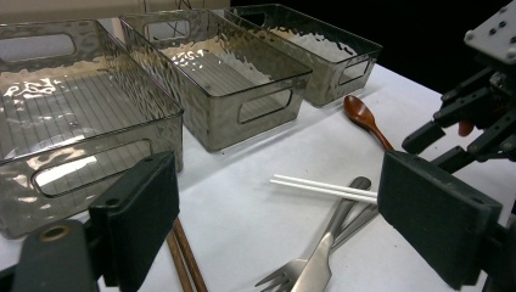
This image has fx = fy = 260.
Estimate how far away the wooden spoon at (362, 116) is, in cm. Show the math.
Real size ≈ 10.0 cm
Endpoints: (345, 99), (391, 145)
Size in pixels = √((391 − 345)² + (145 − 99)²) = 65 px
Distance = focal length × real size ÷ size in pixels = 260 × 10.0 ÷ 65 = 40.0 cm
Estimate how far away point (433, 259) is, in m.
0.074
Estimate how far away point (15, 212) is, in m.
0.187
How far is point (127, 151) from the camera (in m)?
0.285
